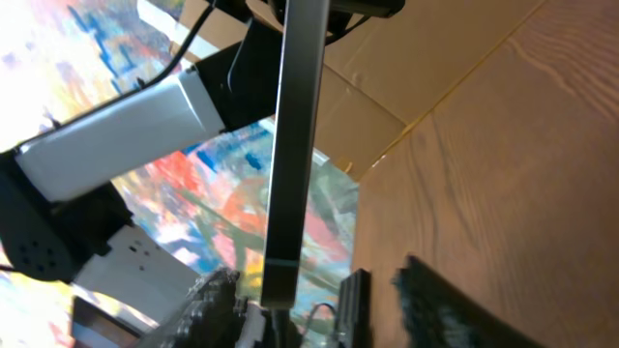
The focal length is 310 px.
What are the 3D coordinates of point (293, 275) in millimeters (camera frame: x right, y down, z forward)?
(-3, 24, 71)

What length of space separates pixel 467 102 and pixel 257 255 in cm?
91.5

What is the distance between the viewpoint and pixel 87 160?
0.255 meters

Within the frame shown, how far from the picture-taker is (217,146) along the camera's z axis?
3.163 feet

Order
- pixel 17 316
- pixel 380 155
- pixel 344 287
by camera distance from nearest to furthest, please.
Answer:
1. pixel 344 287
2. pixel 380 155
3. pixel 17 316

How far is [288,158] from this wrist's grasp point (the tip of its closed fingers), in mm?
48

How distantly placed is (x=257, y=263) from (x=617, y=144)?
44.49 inches

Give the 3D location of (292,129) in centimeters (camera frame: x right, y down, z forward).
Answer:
(-0.3, -0.9, 6.4)

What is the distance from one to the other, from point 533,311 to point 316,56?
334 mm

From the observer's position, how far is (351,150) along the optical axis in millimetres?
850

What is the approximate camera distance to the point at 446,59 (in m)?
0.680

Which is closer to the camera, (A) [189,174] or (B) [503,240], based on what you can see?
(B) [503,240]

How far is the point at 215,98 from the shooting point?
0.754ft

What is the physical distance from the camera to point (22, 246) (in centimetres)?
26.6

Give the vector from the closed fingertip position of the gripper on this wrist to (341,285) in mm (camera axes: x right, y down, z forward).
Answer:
(66, 176, 489)

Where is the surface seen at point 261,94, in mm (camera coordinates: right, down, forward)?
(-32, -57, 227)

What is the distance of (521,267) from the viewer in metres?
0.315

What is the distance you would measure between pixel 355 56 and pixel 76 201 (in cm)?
61.0

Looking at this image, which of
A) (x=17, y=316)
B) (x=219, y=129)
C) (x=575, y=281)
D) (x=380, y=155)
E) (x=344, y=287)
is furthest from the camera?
(x=17, y=316)

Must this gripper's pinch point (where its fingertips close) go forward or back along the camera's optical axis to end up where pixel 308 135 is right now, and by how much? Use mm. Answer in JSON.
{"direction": "back", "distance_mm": 30}

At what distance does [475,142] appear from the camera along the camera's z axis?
508 millimetres

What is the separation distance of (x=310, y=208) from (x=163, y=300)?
71.3 cm

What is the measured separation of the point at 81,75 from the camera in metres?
0.898

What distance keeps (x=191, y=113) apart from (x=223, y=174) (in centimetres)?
80.7

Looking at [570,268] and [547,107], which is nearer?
[570,268]

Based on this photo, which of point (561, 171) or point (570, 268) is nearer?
point (570, 268)

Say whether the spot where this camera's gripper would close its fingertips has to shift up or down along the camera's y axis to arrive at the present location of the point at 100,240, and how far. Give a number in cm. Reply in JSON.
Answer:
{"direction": "down", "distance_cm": 3.1}
